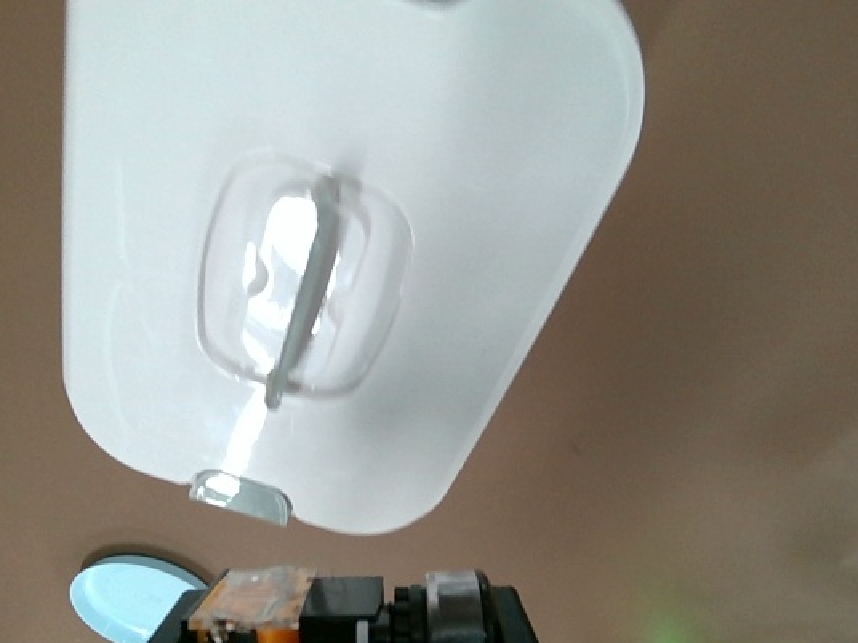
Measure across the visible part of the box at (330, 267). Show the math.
Real size ≈ 25.3 cm
Edge pixels: (63, 267), (573, 267)
Size in pixels = 573 − 63 = 510 px
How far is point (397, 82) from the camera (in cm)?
24.6
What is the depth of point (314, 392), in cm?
34.4
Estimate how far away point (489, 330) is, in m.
0.31
